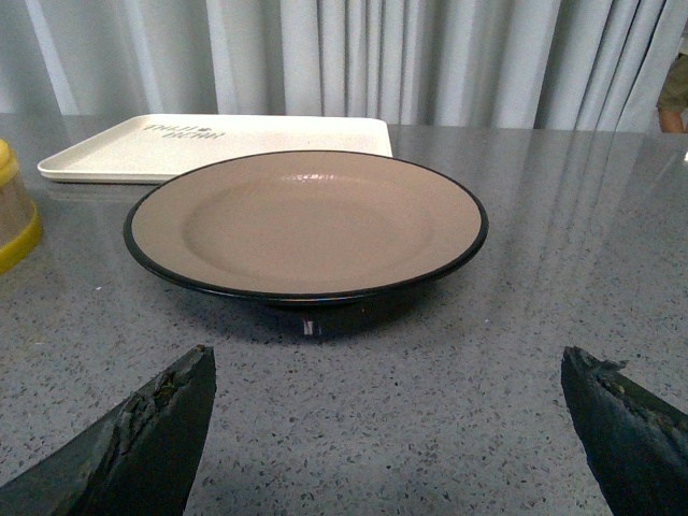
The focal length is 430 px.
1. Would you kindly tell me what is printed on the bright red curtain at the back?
The curtain at the back is not bright red but pale whitish-grey, and no print is visible on it.
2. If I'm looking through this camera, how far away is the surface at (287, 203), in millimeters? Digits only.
342
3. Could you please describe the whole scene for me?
A round, pinkish-tan plate with a dark rim sits on a speckled grey surface, with a cream-coloured tray behind it and a yellow and tan object at the left edge. A pale, pleated curtain hangs in the background. Two dark gripper fingers reach in from the lower corners.
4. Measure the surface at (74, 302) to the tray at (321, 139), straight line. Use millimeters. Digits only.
404
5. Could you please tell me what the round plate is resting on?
The speckled grey surface.
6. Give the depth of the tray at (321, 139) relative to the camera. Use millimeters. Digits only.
591
